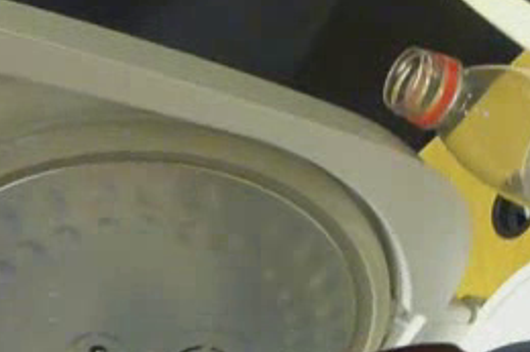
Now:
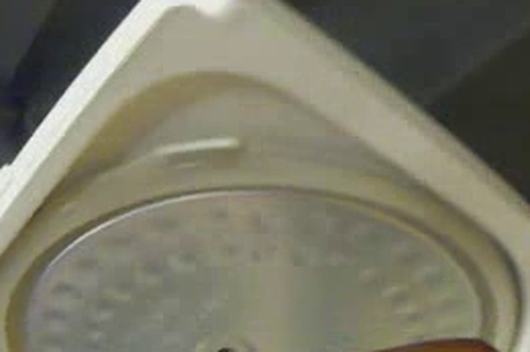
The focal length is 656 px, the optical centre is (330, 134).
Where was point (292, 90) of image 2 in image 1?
[4, 63]
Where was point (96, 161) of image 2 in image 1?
out of view
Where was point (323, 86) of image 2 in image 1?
[29, 49]
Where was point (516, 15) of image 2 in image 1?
out of view
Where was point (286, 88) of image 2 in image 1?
out of view
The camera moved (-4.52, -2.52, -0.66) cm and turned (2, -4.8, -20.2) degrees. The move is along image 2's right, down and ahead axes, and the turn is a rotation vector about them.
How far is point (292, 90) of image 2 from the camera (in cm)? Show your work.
In image 1: (4, 63)
Lens distortion: too large to triangulate
Depth: about 15.3 cm
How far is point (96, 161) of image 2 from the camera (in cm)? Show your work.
In image 1: out of view, so can't triangulate
Depth: about 15.8 cm
